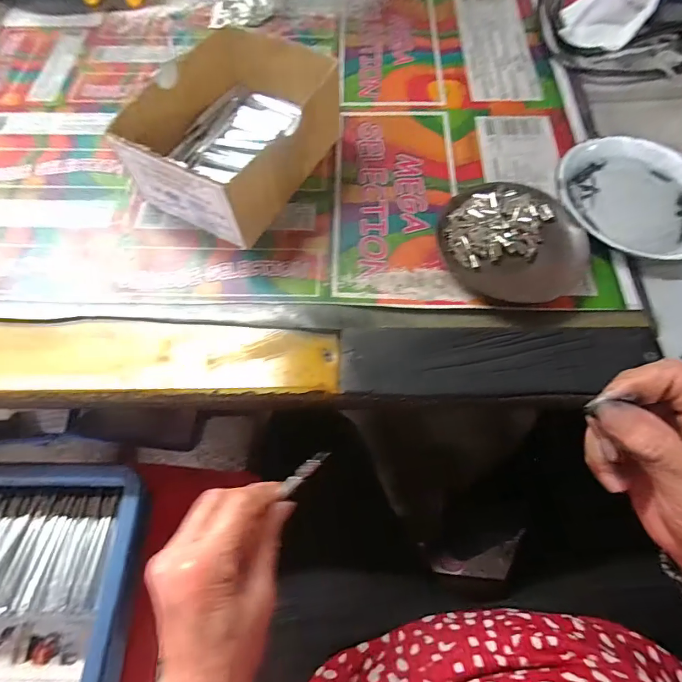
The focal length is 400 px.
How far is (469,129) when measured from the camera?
391 millimetres

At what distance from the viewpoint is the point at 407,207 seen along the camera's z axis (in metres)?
0.353

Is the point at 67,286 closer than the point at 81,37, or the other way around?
the point at 67,286

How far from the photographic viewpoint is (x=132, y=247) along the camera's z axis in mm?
336

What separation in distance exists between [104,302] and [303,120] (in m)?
0.211

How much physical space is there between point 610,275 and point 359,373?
22.0cm

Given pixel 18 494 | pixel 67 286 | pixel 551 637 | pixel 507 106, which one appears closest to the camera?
pixel 551 637

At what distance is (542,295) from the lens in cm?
30.2

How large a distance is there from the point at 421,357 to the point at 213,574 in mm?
188

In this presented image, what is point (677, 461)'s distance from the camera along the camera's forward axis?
0.186 m

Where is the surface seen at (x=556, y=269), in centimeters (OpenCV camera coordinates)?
(16.7, -5.6, 31.0)

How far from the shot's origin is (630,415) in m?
0.198

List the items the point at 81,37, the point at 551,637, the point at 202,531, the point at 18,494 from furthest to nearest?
the point at 81,37, the point at 18,494, the point at 551,637, the point at 202,531

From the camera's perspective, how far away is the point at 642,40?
45.7 cm

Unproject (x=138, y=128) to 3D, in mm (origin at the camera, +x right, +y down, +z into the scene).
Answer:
(-159, -166, 314)

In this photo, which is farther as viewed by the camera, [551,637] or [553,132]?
[553,132]

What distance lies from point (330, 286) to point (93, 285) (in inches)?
7.45

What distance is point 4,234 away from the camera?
0.343m

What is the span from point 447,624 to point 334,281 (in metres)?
0.287

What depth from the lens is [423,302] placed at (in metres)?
0.310

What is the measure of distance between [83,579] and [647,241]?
54.2cm

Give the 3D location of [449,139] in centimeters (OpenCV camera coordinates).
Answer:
(10.4, -19.4, 38.7)

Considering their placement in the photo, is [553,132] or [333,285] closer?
[333,285]
